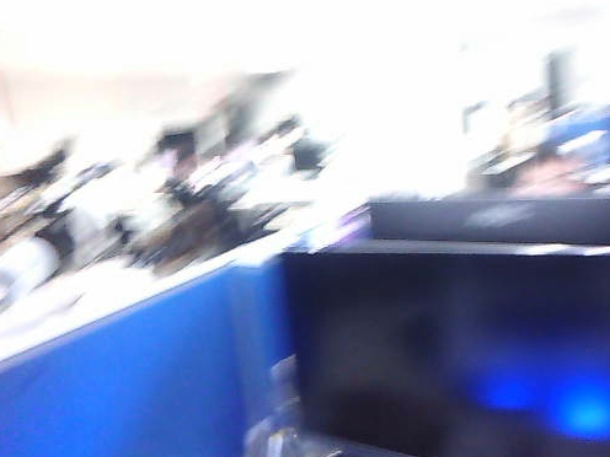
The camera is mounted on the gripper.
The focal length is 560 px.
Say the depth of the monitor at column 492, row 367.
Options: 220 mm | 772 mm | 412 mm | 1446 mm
772 mm
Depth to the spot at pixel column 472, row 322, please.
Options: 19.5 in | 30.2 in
30.2 in
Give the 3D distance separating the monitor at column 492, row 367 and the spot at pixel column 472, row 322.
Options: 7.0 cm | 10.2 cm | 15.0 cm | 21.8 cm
7.0 cm
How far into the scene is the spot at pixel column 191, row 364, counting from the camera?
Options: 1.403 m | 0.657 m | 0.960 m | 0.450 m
0.960 m
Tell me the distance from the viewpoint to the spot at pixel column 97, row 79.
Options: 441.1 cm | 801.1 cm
441.1 cm
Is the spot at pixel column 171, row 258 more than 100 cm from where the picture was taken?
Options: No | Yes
Yes
